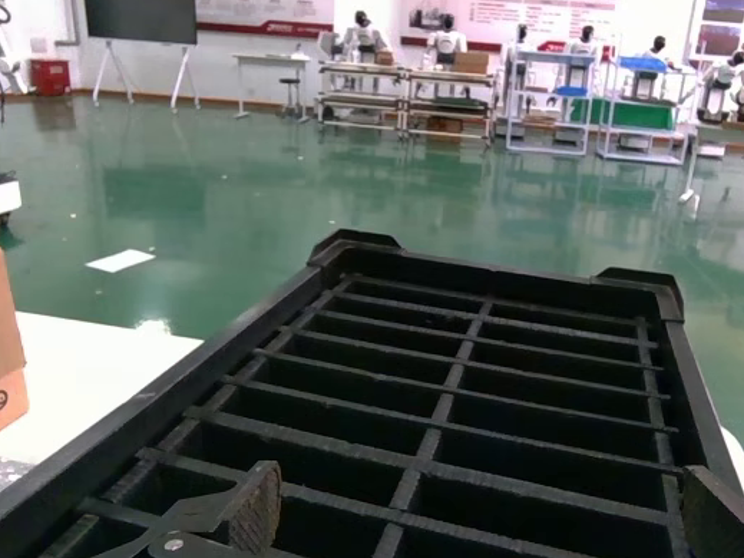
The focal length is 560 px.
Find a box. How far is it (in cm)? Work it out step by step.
Location: (5, 362)
Opposite edges: (6, 268), (6, 425)
Size in pixels = 425 - 268 = 157 px
Real size: about 14.4 cm
Distance from the camera = focal length * real size / size in pixels = 560 * 14.4 / 157 = 51.4 cm
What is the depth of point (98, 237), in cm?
291.3
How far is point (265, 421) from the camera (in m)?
0.371
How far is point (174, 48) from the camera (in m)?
6.445
